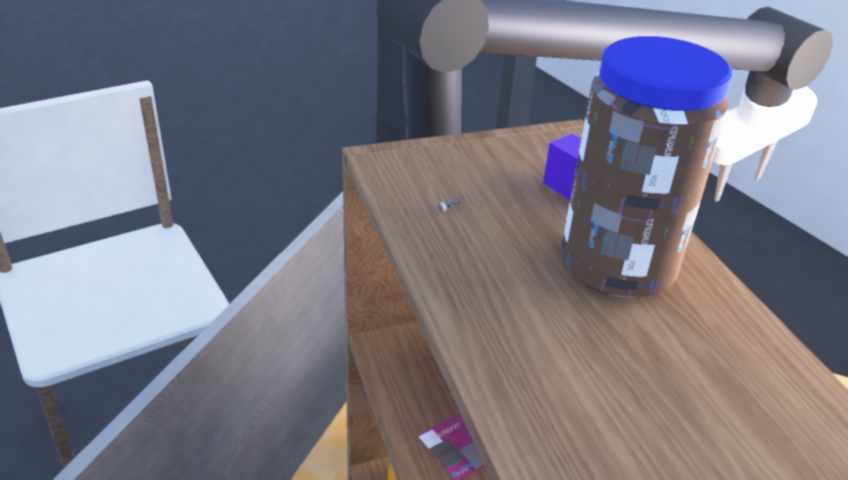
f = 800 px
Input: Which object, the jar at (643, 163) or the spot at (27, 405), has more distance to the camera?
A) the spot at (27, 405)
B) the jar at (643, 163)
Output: A
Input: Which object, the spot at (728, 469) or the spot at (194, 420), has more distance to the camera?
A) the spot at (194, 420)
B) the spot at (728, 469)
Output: A
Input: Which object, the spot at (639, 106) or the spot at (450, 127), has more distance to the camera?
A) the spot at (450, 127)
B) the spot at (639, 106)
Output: A
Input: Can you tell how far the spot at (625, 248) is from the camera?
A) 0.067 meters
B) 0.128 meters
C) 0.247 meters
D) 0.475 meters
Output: D
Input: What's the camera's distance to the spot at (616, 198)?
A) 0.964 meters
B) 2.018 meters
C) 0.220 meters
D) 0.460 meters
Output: D
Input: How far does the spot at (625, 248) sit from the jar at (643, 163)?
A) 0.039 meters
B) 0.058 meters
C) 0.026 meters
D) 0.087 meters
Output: B
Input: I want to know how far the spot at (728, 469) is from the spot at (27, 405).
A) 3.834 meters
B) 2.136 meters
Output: B
